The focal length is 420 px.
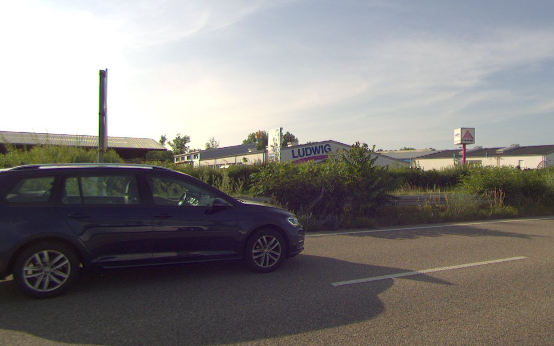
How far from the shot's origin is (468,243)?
7.97 metres

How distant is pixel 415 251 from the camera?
23.8 feet

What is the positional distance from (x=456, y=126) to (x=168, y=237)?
56.9m

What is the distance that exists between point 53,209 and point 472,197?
11.2 metres

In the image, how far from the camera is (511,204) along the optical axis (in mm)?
13445

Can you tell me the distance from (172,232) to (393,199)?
719cm

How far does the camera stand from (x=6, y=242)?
481 cm

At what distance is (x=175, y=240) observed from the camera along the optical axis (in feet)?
18.5

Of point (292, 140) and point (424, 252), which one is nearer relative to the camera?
point (424, 252)

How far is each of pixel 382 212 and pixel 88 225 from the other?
8.48 meters

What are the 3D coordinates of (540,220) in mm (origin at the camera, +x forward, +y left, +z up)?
(11509, -7651, -1320)

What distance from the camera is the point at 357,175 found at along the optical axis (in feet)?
39.0

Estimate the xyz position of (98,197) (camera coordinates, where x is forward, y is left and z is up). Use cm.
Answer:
(531, 209, -28)

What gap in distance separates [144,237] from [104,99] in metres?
4.61

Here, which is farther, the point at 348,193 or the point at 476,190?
the point at 476,190

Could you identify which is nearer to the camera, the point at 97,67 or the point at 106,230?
the point at 106,230

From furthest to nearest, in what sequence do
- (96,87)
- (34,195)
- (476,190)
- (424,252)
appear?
(476,190) → (96,87) → (424,252) → (34,195)

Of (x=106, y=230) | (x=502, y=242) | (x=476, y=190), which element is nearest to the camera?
(x=106, y=230)

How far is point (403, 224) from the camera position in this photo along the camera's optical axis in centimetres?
1057

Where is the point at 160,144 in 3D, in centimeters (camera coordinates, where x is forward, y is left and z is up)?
(6332, 1649, 401)

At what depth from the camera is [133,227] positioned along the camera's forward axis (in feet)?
17.6

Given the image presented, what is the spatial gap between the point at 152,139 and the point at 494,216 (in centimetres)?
6155

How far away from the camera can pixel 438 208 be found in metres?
12.2
